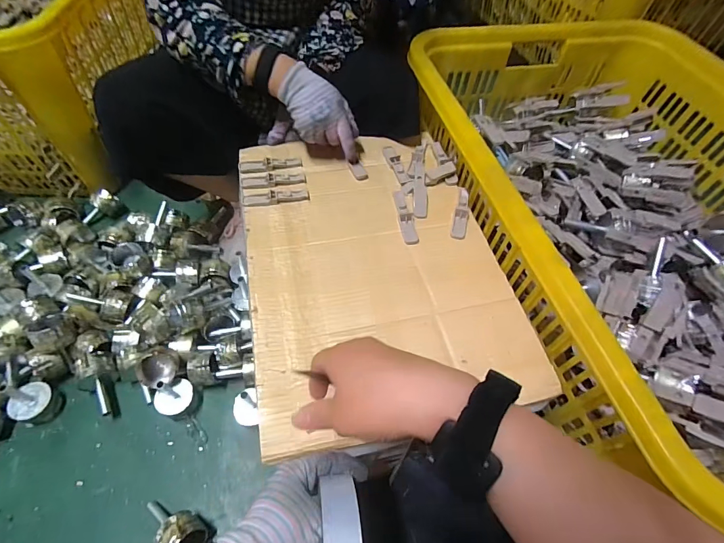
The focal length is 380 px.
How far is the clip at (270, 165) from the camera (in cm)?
62.3
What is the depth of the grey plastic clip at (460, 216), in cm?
58.8
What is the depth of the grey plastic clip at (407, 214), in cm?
57.9
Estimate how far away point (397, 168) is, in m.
0.636
